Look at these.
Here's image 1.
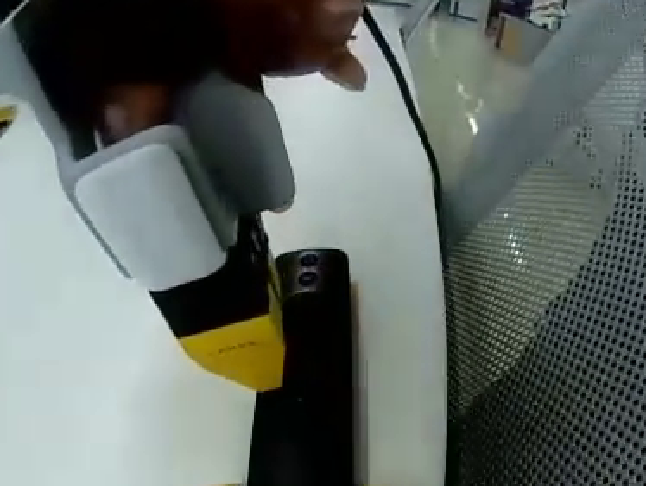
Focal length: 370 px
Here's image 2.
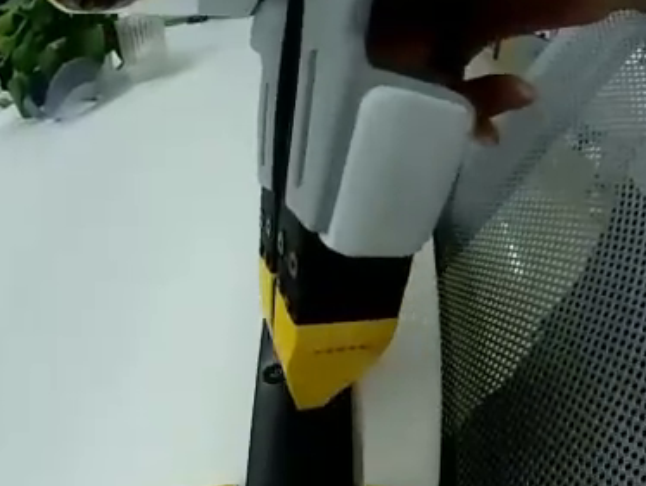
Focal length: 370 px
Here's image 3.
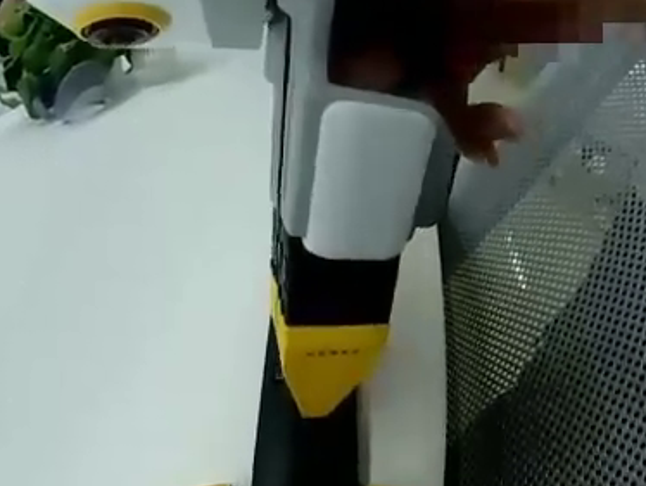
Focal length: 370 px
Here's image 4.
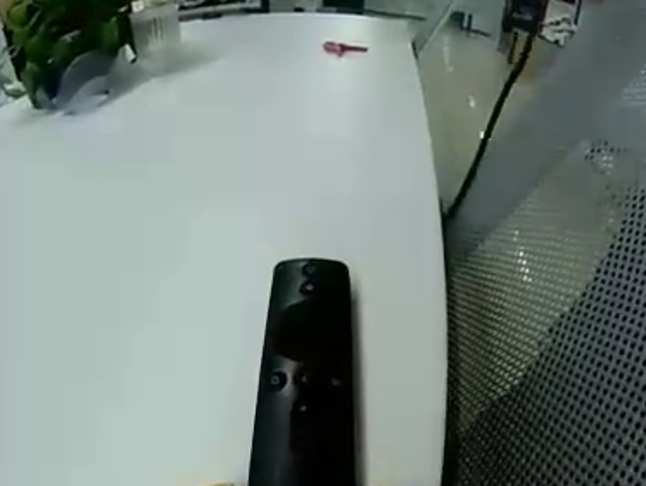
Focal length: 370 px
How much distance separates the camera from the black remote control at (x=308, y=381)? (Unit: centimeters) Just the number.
11.8
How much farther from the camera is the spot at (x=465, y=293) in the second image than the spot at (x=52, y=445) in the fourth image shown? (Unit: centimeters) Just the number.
7.9
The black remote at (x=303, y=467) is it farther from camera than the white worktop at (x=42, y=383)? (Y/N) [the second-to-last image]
N
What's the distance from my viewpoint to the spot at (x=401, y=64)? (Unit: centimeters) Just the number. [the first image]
48.9
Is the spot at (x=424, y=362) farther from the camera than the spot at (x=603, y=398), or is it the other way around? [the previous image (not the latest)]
spot at (x=424, y=362)
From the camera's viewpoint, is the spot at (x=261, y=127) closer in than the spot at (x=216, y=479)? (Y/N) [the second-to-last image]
N
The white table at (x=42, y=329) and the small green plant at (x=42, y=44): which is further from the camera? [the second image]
small green plant
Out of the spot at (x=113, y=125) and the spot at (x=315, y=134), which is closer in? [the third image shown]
spot at (x=315, y=134)
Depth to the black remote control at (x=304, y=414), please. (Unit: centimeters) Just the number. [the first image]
10.4
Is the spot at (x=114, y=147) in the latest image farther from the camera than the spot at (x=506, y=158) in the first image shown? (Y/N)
Y
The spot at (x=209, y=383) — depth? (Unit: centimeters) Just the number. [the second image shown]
14.7
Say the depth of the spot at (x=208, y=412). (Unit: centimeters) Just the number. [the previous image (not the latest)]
13.7
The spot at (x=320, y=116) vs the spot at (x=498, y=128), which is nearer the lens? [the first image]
spot at (x=498, y=128)
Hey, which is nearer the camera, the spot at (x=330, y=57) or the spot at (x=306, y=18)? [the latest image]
spot at (x=330, y=57)
